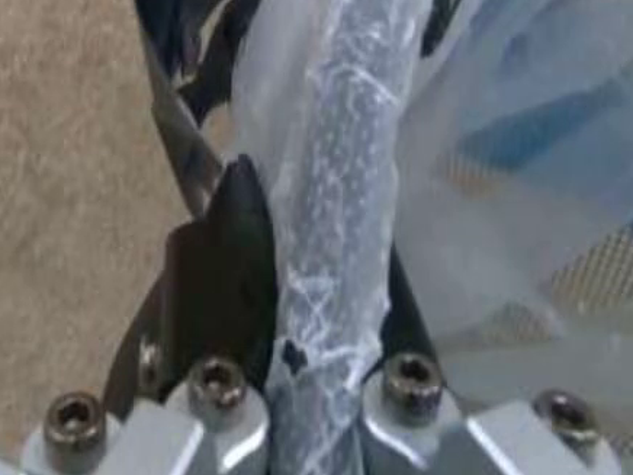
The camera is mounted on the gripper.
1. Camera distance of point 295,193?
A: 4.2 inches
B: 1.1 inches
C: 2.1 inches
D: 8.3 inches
A
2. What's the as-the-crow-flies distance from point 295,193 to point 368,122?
0.5 inches
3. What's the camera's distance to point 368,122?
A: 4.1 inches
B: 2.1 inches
A
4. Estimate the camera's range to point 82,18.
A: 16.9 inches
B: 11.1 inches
A
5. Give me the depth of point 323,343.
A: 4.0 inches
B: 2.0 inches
A
